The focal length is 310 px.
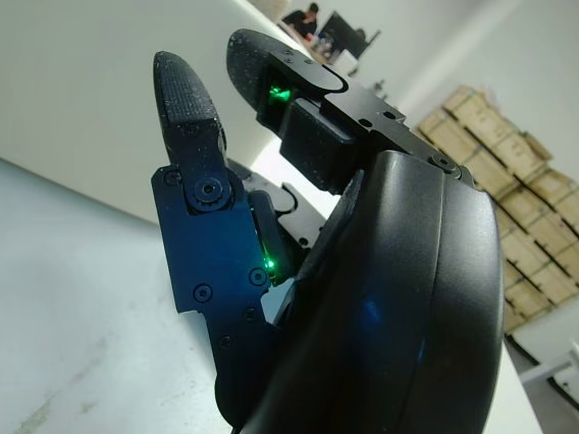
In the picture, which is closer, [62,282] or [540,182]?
[62,282]

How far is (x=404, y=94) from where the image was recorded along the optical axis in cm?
352.5

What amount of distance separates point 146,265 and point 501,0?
384.0 centimetres

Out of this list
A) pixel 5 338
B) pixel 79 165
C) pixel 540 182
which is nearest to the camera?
pixel 5 338

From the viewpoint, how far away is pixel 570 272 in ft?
9.430

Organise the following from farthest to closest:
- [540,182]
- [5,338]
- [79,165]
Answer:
[540,182] > [79,165] > [5,338]

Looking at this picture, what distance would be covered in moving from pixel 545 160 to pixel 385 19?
84.44 inches

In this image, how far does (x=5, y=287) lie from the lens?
5.80 inches

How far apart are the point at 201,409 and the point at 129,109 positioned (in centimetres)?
17.7

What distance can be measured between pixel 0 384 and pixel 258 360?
0.134 metres

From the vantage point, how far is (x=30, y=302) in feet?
0.492

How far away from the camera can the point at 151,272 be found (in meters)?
0.206

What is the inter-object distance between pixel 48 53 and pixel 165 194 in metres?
0.147

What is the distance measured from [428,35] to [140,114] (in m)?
3.869

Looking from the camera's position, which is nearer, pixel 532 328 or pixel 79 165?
pixel 79 165

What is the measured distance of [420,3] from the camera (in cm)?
317.1

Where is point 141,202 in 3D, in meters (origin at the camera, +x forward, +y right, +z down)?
(0.214, -0.105, -0.010)

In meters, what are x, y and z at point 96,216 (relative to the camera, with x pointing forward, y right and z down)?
(0.206, -0.132, 0.000)

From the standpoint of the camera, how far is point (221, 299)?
7.1 centimetres

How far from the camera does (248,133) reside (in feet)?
0.645

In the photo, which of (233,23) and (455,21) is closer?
(233,23)

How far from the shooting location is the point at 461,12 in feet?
9.998

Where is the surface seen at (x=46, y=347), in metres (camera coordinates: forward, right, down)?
(0.142, -0.117, 0.063)
